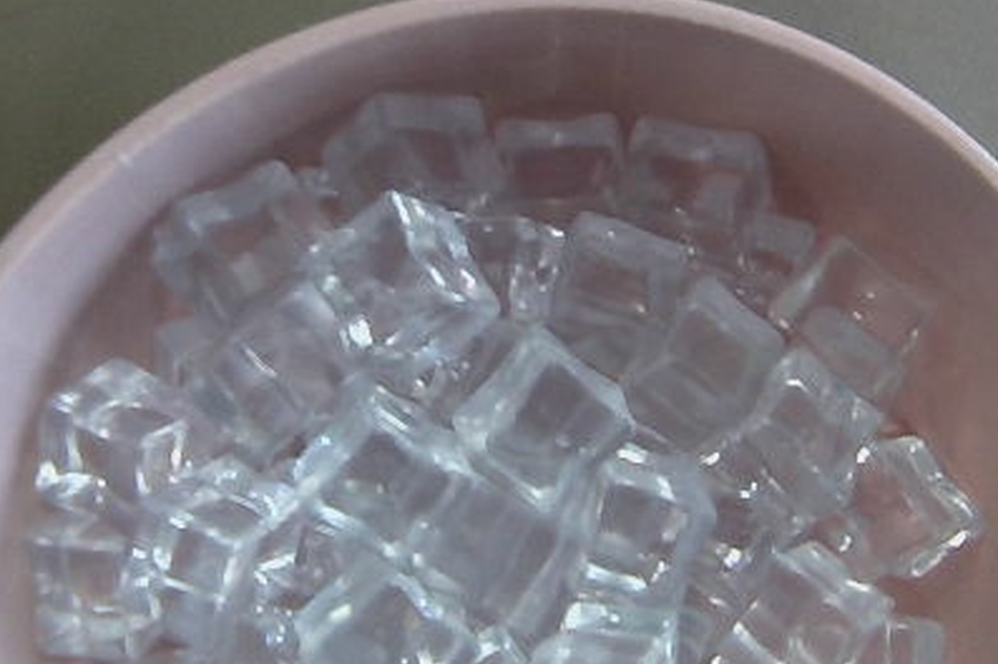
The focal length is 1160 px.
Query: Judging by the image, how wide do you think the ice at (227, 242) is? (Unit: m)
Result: Something like 0.020 metres.
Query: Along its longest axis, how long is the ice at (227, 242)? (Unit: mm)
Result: It's 29 millimetres long.
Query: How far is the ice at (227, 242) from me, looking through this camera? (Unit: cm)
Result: 20.5 centimetres.
